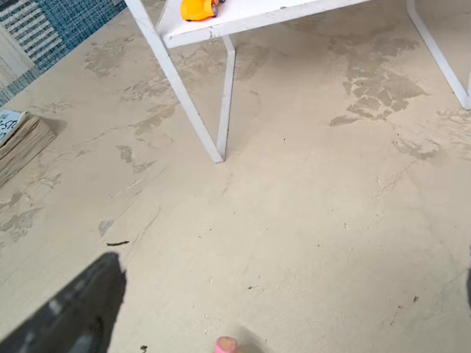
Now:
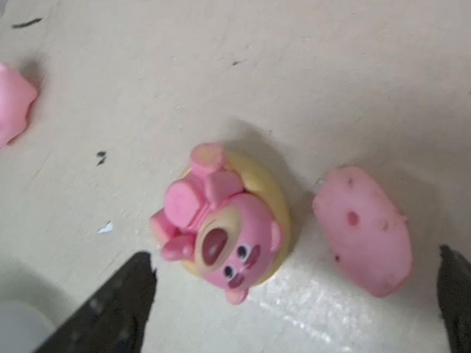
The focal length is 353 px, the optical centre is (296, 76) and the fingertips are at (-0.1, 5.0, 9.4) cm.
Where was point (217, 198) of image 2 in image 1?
out of view
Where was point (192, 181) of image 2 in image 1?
out of view
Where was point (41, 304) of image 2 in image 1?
out of view
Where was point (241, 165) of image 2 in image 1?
out of view
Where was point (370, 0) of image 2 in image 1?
[336, 256]
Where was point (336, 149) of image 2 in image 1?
out of view
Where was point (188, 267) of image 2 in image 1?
out of view
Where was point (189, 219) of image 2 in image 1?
out of view
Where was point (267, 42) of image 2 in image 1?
[272, 276]
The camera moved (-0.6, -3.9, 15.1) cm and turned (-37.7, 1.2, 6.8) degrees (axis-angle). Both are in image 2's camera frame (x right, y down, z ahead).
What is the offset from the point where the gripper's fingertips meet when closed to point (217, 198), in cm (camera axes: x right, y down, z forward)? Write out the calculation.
Match in image 1: out of view, so can't triangulate
Depth ≈ 14.4 cm
Right of the camera ≈ -3.2 cm
Down from the camera ≈ 4.7 cm
Offset = (right, down, depth) − fingertips = (-3.2, 4.7, 14.4) − (-0.1, 5.0, 9.4) = (-3.1, -0.3, 5.0) cm
Would the fingertips close on that exact spot? no
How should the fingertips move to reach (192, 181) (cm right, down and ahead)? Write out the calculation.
Match in image 1: out of view, so can't triangulate
Depth ≈ 15.4 cm
Right of the camera ≈ -4.5 cm
Down from the camera ≈ 4.3 cm
Offset = (right, down, depth) − fingertips = (-4.5, 4.3, 15.4) − (-0.1, 5.0, 9.4) = (-4.4, -0.7, 6.0) cm
Would the fingertips close on that exact spot? no
